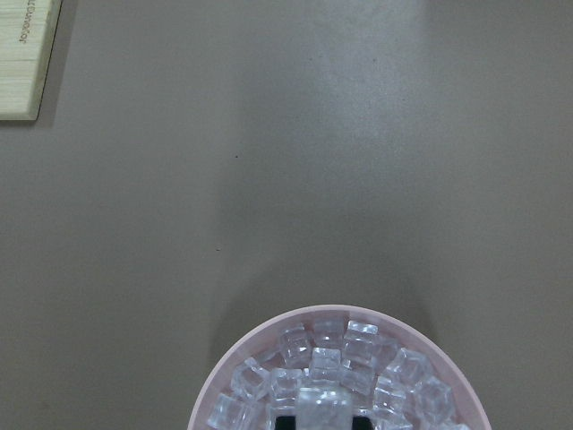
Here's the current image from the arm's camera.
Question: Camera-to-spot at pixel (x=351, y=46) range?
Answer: 43.5 centimetres

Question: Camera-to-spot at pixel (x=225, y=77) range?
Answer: 44.3 centimetres

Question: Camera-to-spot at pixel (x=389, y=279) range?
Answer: 38.0 centimetres

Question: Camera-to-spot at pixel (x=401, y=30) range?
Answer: 43.3 centimetres

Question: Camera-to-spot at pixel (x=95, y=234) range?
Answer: 41.9 centimetres

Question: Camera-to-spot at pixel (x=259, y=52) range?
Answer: 44.5 centimetres

